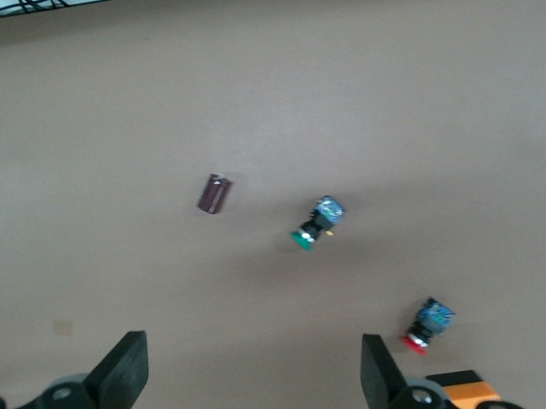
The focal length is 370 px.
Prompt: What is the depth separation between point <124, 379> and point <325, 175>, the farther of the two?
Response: 39.4 centimeters

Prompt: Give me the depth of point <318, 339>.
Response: 54.9 centimeters

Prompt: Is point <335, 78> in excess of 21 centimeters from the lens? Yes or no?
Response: Yes

